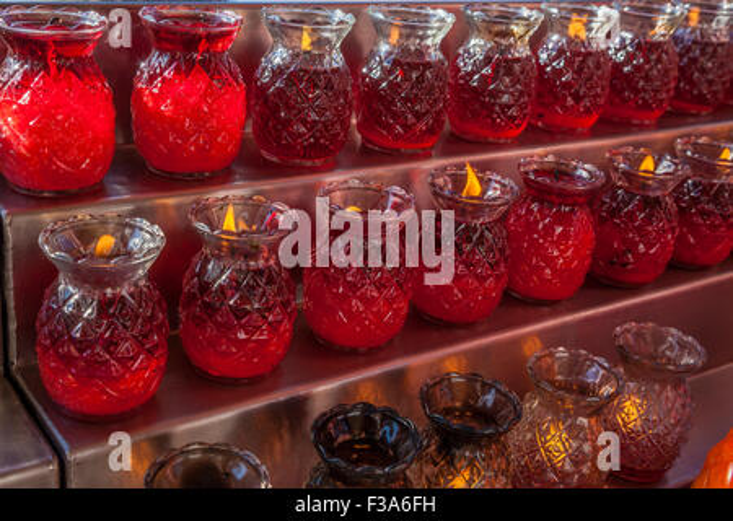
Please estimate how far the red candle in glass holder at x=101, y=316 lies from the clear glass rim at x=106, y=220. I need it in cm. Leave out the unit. 6.3
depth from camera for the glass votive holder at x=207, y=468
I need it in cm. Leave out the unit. 65.5
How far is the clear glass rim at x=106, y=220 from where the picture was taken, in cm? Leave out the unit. 72.1
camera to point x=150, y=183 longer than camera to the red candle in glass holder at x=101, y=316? Yes.
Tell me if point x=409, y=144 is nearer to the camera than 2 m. Yes.
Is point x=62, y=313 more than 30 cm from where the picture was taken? Yes.
